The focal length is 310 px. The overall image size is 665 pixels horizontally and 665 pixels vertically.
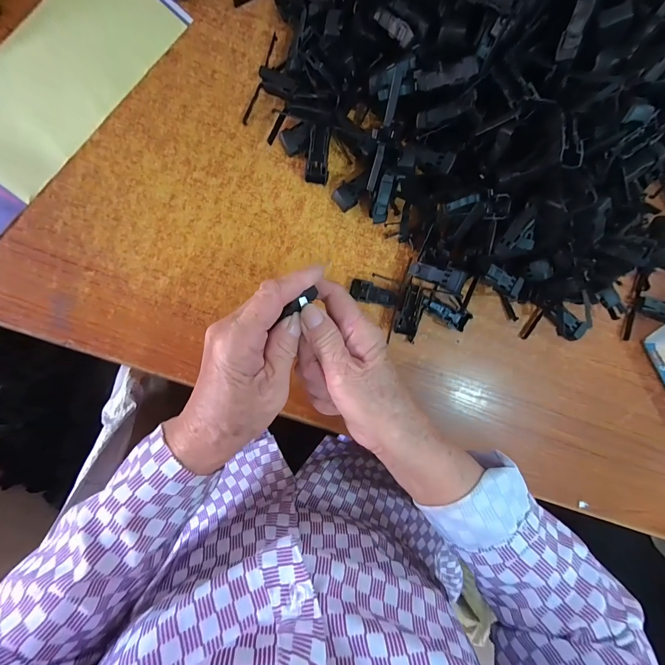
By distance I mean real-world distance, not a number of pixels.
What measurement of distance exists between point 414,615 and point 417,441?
0.120 metres

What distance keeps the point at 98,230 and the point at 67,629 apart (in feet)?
0.939

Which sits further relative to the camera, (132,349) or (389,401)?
(132,349)

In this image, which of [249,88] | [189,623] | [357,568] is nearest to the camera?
[189,623]

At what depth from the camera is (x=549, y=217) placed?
279mm

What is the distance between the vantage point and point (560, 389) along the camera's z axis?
0.348 m

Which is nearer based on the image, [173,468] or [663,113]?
[173,468]

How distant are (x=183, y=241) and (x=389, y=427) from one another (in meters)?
0.240

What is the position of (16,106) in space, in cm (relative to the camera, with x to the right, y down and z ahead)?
(-26.1, -18.6, 26.0)

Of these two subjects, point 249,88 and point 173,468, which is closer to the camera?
point 173,468

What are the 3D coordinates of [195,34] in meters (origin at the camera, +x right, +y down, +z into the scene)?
(-0.122, -0.266, 0.281)

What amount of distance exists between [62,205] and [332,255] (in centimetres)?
23.7

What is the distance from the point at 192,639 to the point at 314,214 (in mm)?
322

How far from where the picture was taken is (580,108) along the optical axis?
0.249 m

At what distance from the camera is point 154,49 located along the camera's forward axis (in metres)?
0.277

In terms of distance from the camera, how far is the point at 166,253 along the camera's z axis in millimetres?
285

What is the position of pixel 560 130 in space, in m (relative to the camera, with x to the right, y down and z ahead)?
(0.170, -0.150, 0.234)

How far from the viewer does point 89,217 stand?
27.5 cm

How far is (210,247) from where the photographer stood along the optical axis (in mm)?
290

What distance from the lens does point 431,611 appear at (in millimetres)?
220

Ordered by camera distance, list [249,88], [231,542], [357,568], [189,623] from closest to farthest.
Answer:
1. [189,623]
2. [357,568]
3. [231,542]
4. [249,88]

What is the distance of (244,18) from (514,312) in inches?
14.98

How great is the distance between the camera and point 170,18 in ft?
0.904
